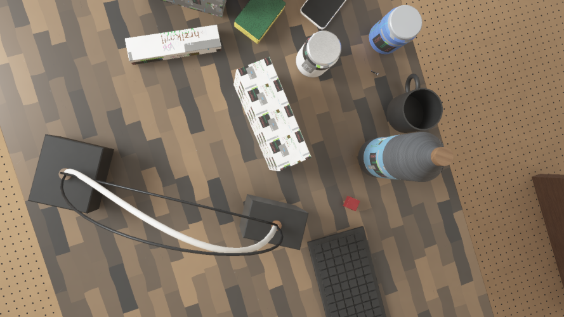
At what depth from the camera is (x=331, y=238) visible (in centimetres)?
99.6

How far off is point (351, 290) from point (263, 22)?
23.91 inches

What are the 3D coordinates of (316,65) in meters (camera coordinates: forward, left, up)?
(0.896, -0.067, 0.183)

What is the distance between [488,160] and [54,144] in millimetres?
1795

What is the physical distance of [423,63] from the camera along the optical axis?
199.5 cm

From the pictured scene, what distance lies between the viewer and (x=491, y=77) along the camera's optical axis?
203.8 cm

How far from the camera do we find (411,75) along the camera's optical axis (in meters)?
0.978

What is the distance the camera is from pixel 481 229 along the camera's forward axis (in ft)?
6.653

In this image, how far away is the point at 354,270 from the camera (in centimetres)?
99.9

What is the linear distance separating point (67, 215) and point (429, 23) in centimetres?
168.0

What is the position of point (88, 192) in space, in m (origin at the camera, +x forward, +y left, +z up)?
(0.856, 0.363, -0.064)

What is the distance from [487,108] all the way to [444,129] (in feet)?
0.737

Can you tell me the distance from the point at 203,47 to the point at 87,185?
0.355 m

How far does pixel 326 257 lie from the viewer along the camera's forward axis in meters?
0.991

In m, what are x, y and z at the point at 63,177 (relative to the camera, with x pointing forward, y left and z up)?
(0.823, 0.394, -0.035)

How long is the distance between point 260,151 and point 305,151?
0.588ft

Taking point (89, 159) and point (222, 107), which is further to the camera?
point (222, 107)

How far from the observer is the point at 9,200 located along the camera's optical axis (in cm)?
176.4

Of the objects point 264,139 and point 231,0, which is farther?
point 231,0

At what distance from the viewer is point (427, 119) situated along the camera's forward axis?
3.302 ft

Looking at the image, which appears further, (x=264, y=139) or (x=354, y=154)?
(x=354, y=154)
